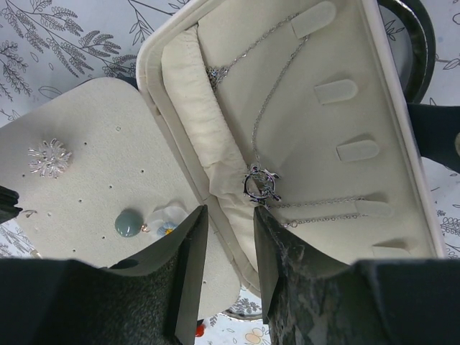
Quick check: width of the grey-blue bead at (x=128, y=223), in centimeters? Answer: Close to 1.4 cm.
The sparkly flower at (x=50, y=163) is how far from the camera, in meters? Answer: It's about 0.148 m away.
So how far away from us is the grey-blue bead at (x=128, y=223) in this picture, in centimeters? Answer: It's roughly 15.6 cm from the lens.
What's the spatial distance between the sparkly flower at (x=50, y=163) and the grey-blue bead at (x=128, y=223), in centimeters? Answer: Looks like 5.1 cm.
